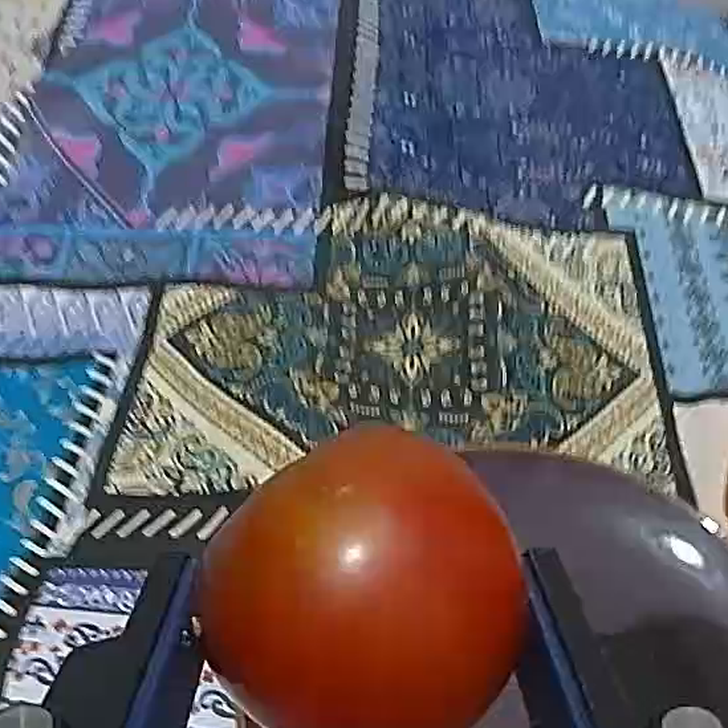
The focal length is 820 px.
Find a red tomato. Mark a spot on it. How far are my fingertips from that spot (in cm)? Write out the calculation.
Where the fingertips would meet: pixel (361, 577), depth ≈ 13.1 cm
Red tomato: pixel (362, 606), depth ≈ 9.5 cm
Forward = object depth - fingertip depth = 9.5 - 13.1 = -3.6 cm
Right of the fingertips ≈ 0.0 cm
Down from the fingertips ≈ -0.6 cm
Straight-line distance = √(forward² + right² + down²) = √((-3.6)² + 0.0² + (-0.6)²) = 3.6 cm
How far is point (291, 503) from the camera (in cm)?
10.3
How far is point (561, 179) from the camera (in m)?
0.430
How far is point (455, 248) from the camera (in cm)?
37.5
